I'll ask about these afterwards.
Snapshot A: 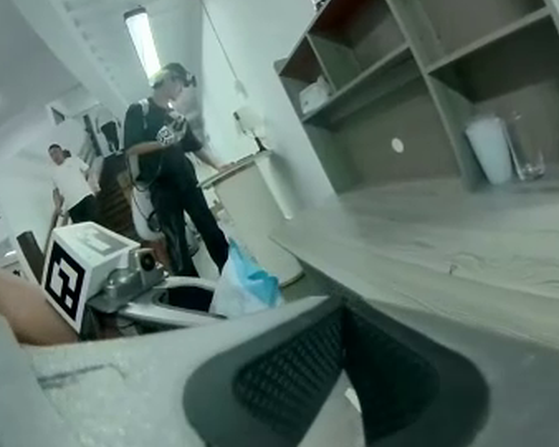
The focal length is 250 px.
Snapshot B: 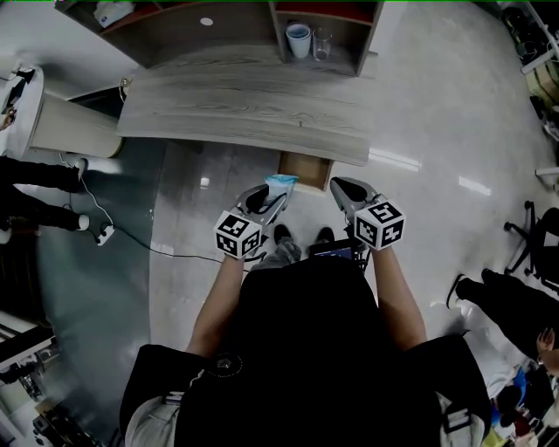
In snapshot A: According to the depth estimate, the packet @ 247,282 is 19.9 cm from the camera.
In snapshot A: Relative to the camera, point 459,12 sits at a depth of 30.1 cm.
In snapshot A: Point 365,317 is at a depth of 9.5 cm.
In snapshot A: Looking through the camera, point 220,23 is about 154.3 cm away.
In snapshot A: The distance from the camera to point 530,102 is 28.5 cm.
